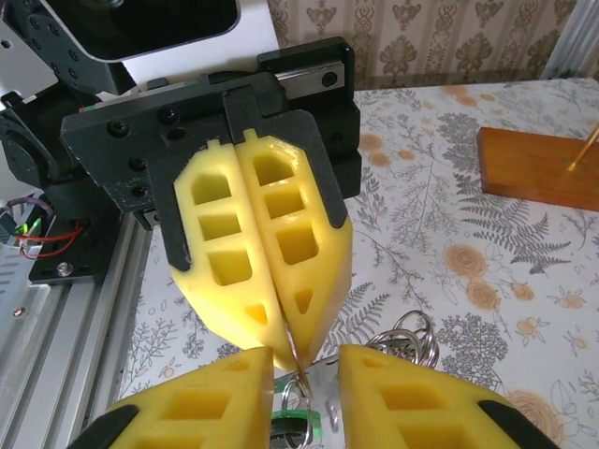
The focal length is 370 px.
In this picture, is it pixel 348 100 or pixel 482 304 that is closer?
pixel 348 100

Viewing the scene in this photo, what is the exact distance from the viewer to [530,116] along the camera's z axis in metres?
0.549

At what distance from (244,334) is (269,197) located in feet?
0.123

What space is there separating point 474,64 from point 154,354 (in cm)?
71.2

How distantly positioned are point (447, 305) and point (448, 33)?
0.522 meters

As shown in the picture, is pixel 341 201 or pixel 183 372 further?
pixel 183 372

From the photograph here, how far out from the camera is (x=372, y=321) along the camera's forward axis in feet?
1.059

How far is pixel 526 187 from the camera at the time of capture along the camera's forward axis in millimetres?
416

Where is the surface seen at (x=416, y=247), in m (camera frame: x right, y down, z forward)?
(0.119, 0.024, 0.379)

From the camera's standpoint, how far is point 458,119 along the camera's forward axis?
0.544 m

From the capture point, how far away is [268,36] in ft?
0.413

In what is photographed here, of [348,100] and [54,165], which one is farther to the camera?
[54,165]

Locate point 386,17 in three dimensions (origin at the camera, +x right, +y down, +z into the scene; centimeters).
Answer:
(13.9, -34.4, 60.2)

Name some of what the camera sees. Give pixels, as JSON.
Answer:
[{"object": "keyring", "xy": [292, 354]}]

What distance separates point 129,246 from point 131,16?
32.7cm

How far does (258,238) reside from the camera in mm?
97

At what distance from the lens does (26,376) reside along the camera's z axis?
29.1cm

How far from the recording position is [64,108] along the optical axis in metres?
0.309
